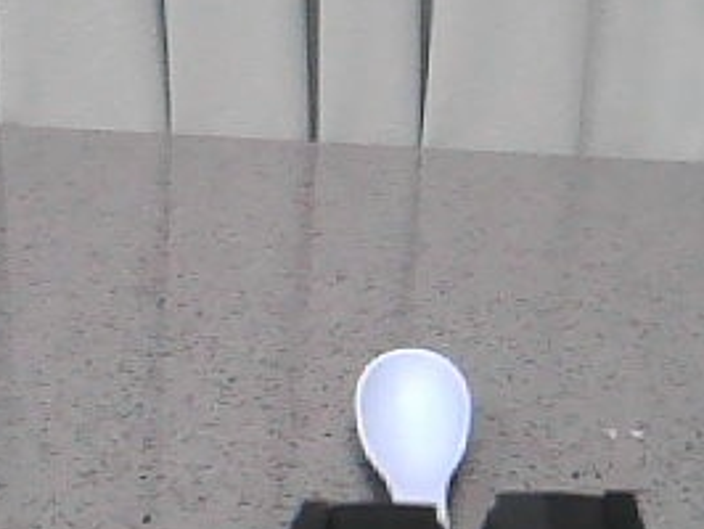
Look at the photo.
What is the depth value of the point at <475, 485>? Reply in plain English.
The distance between the lens and the point at <475, 485> is 39.5 cm.

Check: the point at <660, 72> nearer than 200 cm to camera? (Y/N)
Y

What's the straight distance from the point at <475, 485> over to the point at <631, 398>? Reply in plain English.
A straight line from the point at <475, 485> to the point at <631, 398> would be 8.7 cm long.

